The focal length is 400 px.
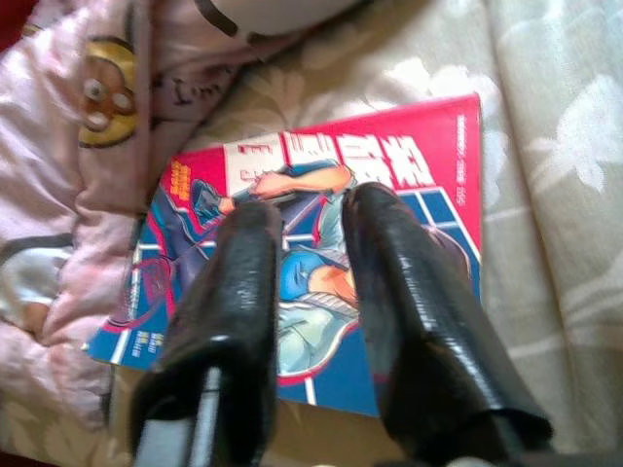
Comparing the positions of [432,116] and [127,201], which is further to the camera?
[127,201]

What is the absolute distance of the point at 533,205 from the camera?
152mm

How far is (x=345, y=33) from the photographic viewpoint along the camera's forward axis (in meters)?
0.263

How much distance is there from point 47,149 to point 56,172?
0.018m

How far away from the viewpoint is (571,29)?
0.592ft

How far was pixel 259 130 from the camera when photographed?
26.8 cm

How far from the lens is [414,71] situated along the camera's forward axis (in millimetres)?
219

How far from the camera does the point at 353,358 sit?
6.45 inches

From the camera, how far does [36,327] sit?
250 mm

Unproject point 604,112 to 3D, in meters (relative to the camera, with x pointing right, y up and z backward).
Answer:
(0.121, 0.049, -0.157)

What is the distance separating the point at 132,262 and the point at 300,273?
0.130 m

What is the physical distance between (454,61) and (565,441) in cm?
17.8

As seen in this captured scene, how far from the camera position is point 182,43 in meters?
0.264

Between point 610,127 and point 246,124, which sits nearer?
point 610,127

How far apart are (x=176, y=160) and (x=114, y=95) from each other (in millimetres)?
58

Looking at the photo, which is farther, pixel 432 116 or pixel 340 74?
pixel 340 74

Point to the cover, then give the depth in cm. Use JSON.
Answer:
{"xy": [409, 164], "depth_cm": 19.2}

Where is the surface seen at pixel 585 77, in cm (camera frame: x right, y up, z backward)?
(12.1, 6.7, -16.7)
